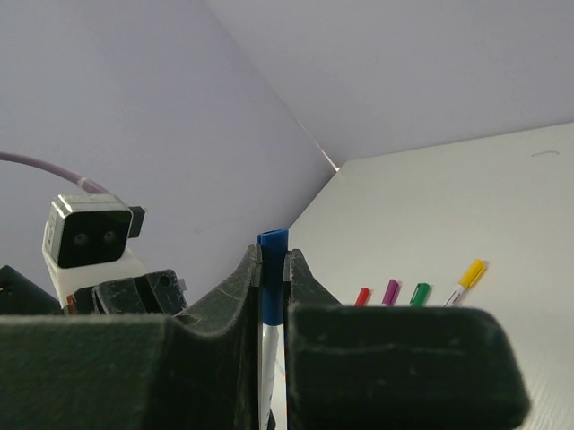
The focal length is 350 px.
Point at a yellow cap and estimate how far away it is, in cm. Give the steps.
Location: (477, 269)
Opposite edges: (463, 287), (482, 262)
Apparent span = sqrt((482 - 463)**2 + (287 - 262)**2) = 31 px
Physical span ~ 3.9 cm
Distance = focal length * physical span / apparent span = 350 * 3.9 / 31 = 44.0 cm
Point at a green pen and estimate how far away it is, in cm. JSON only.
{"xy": [423, 288], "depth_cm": 44.9}
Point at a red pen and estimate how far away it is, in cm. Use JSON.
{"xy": [363, 295], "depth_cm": 51.2}
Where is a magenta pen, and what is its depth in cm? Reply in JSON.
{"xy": [391, 293], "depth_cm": 47.9}
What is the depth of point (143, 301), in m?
0.23
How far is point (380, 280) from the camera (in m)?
0.52
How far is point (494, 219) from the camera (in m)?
0.47
